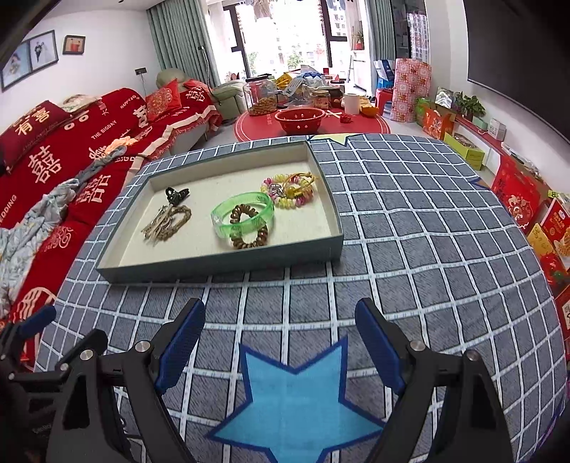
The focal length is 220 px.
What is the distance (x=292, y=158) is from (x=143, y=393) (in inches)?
13.64

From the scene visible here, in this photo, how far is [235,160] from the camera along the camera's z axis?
0.332m

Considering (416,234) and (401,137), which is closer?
(416,234)

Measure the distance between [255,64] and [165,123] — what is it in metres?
3.334

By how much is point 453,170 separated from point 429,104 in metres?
2.165

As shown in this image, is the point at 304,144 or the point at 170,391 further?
the point at 304,144

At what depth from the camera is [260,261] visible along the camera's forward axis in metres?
0.197

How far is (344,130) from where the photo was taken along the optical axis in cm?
70.7

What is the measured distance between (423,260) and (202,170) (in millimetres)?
343

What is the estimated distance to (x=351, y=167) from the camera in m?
0.311

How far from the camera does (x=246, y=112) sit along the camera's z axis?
42.76 inches

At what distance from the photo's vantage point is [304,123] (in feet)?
2.120

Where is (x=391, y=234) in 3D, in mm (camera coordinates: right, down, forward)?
(121, -9, 214)

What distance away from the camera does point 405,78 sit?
1502mm

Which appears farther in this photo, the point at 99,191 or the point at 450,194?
the point at 99,191

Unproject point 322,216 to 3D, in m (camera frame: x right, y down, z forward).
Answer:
(0.050, -0.031, 0.246)

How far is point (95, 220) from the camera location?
68.4 centimetres

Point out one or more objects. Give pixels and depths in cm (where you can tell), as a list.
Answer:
- green translucent bangle [242,214]
- shallow teal tray [221,265]: 19.8 cm
- brown coil hair tie [249,232]
